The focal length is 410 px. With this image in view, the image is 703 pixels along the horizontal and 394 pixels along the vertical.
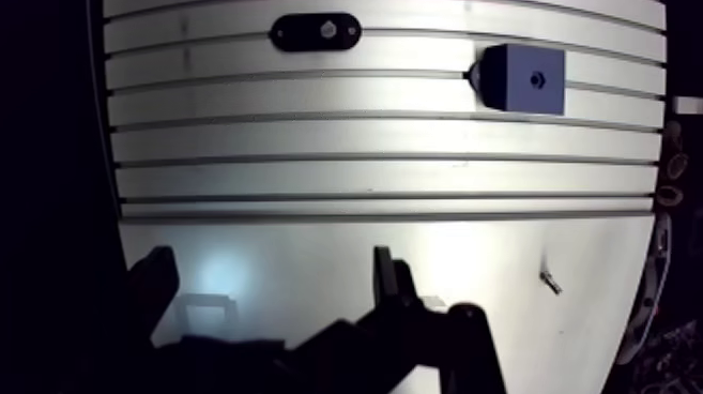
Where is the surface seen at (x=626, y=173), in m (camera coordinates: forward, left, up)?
(0.502, -0.403, 0.037)

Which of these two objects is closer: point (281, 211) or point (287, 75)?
point (287, 75)

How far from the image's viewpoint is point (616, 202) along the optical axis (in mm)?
516

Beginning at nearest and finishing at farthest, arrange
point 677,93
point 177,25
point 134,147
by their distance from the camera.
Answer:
point 177,25
point 134,147
point 677,93

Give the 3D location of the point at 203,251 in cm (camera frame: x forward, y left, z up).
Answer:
(51.2, 19.4, -7.0)

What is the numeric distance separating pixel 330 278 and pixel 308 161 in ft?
0.505

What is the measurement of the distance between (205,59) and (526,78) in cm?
37.2

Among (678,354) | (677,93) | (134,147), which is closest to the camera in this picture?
(134,147)

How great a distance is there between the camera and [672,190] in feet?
4.607

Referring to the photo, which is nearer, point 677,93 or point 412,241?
point 412,241

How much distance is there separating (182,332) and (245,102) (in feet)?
1.134

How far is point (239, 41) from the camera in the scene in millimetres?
454

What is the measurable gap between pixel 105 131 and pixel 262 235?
26.3 cm

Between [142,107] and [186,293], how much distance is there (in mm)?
261

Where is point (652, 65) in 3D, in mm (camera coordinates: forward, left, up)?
(457, -439, 195)

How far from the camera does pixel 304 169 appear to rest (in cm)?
49.8

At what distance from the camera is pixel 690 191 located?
1531 mm

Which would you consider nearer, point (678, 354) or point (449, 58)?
point (449, 58)

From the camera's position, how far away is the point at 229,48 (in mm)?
455

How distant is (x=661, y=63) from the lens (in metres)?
0.464

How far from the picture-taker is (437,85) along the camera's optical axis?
47.1 centimetres

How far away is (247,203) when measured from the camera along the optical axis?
509 millimetres

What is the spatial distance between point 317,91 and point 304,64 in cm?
3.6
